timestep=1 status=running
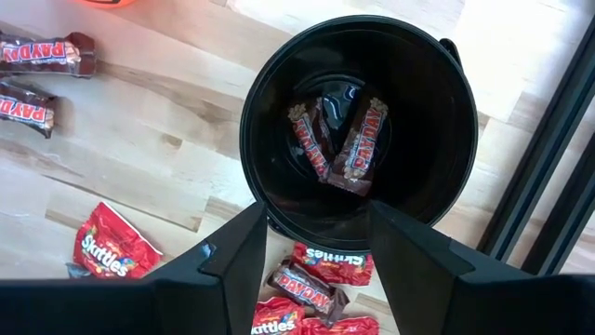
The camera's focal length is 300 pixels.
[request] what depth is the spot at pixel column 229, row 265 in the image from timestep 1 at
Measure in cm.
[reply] 6.3
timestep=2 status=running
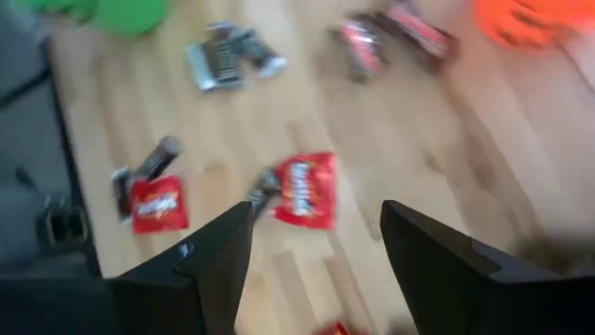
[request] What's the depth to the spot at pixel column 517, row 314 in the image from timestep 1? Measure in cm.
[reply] 4.6
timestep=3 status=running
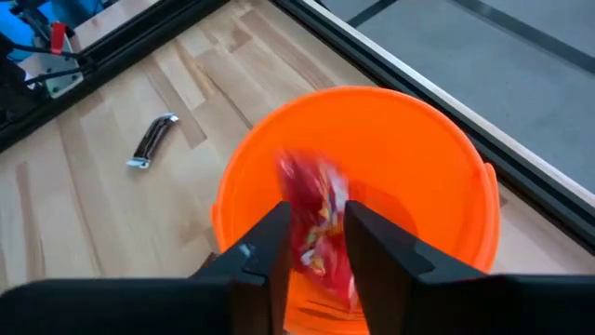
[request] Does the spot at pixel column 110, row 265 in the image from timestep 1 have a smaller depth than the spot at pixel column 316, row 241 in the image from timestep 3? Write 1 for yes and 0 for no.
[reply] 0
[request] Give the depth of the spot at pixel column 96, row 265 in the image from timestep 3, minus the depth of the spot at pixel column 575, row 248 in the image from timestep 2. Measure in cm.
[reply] 4.6
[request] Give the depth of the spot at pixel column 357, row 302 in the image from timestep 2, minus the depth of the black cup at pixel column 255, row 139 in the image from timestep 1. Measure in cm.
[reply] 11.1
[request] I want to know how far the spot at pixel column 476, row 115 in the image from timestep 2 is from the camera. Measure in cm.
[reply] 29.3
